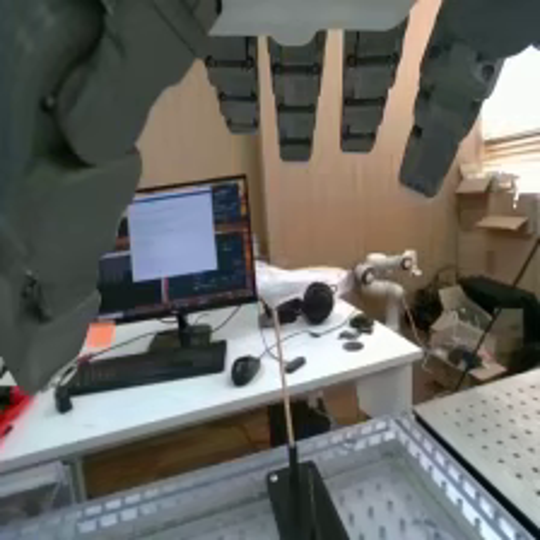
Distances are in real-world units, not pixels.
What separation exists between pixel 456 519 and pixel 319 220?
241.3 centimetres

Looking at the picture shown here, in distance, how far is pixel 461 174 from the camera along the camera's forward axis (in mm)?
3058

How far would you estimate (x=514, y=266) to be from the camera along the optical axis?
265.2 cm

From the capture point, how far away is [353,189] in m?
2.778

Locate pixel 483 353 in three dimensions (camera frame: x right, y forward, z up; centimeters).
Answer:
(133.0, 207.5, -40.3)

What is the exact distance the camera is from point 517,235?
2.616 meters

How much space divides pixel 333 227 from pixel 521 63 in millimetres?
1861

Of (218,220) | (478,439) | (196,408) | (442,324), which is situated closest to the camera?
(478,439)

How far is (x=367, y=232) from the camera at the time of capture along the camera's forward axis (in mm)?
2862

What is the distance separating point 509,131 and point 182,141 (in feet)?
9.100

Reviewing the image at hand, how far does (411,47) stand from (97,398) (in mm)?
3119

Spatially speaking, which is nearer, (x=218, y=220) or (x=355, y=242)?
(x=218, y=220)

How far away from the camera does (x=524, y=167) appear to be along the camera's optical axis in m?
2.729

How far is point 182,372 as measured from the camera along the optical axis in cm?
88.5

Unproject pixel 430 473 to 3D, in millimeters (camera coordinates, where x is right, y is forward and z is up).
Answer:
(199, 416, -196)

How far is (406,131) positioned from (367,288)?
3.730 feet

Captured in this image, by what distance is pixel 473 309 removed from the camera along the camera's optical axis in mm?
2373

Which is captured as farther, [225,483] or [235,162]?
[235,162]

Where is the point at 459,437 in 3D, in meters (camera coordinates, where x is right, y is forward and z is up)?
(0.265, 0.467, -0.181)

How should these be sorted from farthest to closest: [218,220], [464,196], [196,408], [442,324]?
[464,196] > [442,324] > [218,220] > [196,408]

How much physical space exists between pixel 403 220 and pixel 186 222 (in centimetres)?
238.9

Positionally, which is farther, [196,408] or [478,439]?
[196,408]

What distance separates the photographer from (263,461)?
0.470 metres
